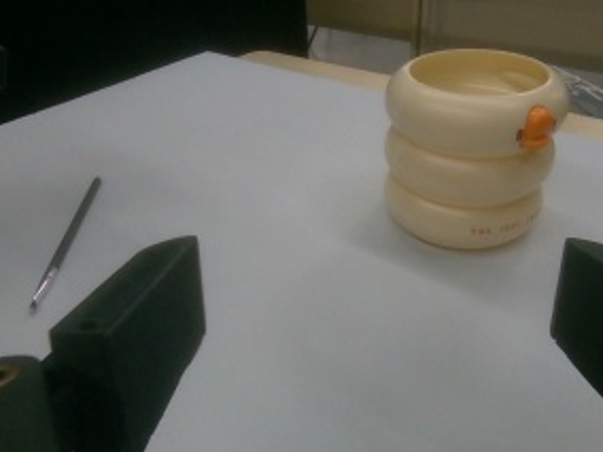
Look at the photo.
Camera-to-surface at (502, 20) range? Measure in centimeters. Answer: 147.8 cm
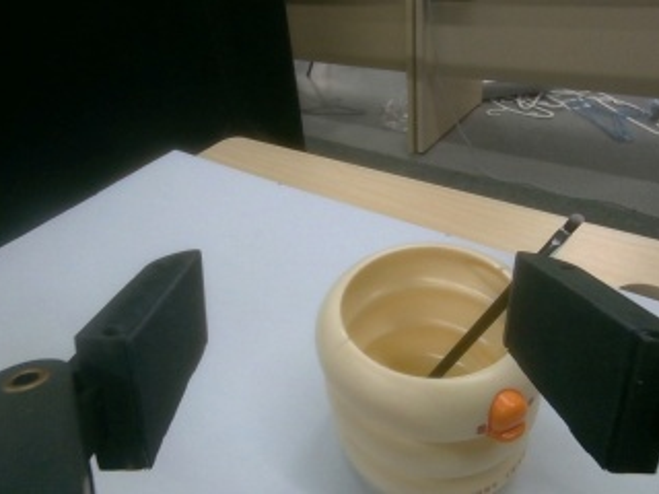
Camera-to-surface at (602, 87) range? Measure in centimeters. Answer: 133.2 cm
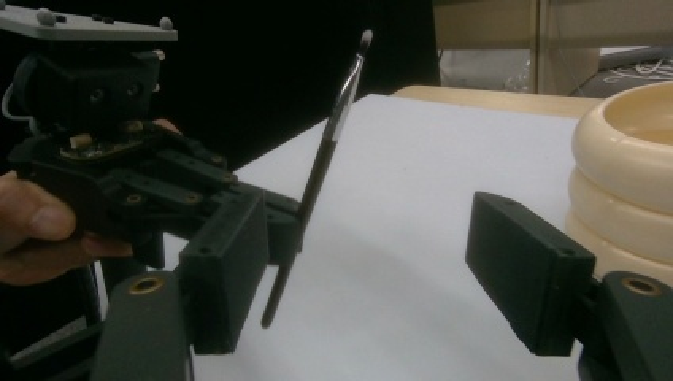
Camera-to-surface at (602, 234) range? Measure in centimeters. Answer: 20.0 cm
